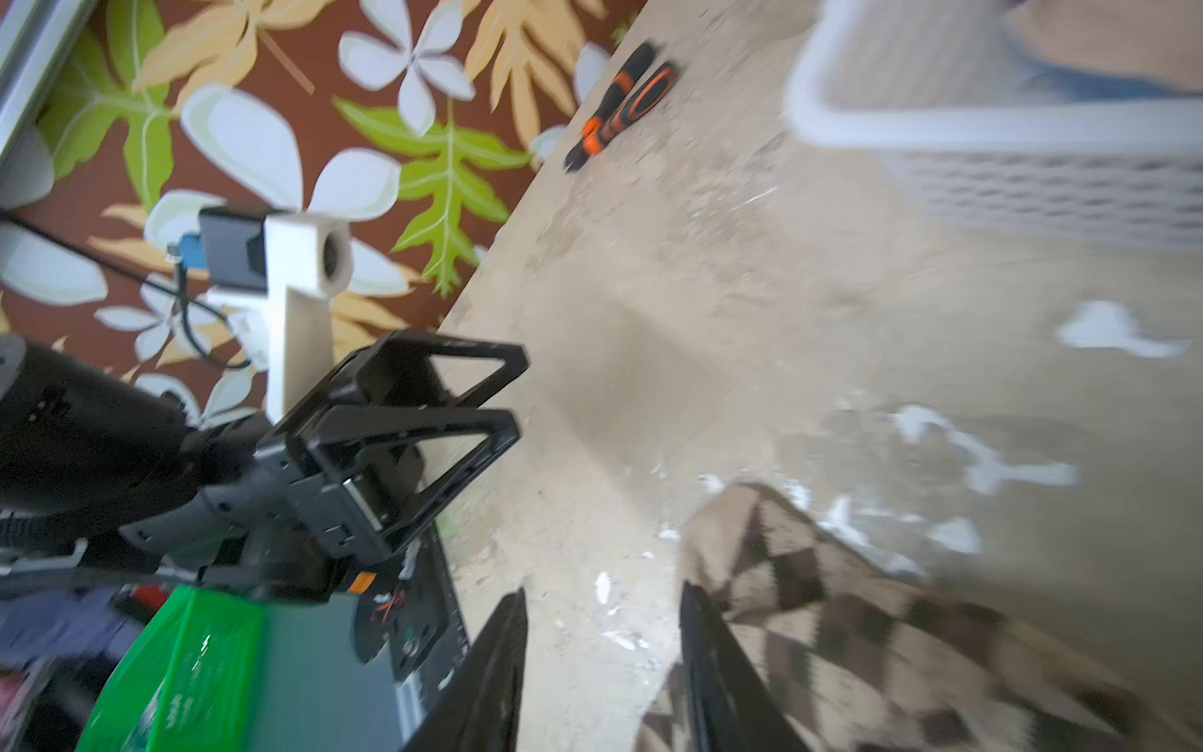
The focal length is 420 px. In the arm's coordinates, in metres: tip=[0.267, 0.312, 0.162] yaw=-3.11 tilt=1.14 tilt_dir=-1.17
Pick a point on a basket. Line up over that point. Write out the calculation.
Basket: at (912, 82)
Going straight down, the gripper lands at: (770, 633)
Offset right in the picture ~ 0.120 m
Offset up in the picture ~ 0.214 m
Picture right, in the arm's axes = (cos(yaw), sin(yaw)) = (cos(-3.11), sin(-3.11)) = (-1.000, -0.032)
Picture up, in the arm's axes = (-sin(yaw), cos(yaw)) = (0.032, -1.000)
Move = offset right * picture right + offset up * picture up = 0.120 * (-1.000, -0.032) + 0.214 * (0.032, -1.000) = (-0.113, -0.218) m
New position = tip + move = (0.267, 0.312) + (-0.113, -0.218) = (0.154, 0.094) m
Length of the move = sqrt((-0.113)**2 + (-0.218)**2) = 0.246 m
Lined up before moving (within 0.02 m)? 0.246 >= 0.02, so no
